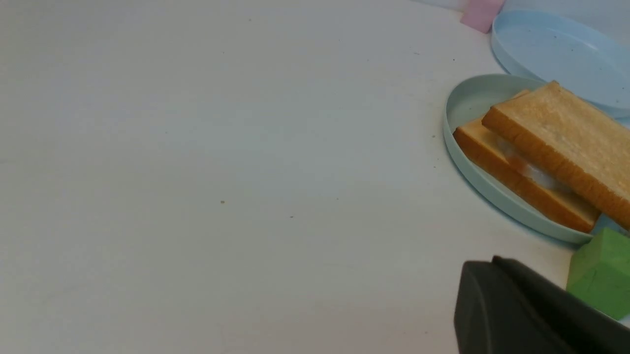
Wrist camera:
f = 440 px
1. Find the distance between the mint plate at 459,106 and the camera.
388 millimeters
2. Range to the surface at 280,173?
296 millimeters
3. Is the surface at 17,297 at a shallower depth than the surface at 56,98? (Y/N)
Y
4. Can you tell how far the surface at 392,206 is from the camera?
297 millimeters
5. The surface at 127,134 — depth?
292 millimeters
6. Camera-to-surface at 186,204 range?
263 millimeters
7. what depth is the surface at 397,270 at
261 millimeters
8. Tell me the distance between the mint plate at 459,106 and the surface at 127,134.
268 millimeters
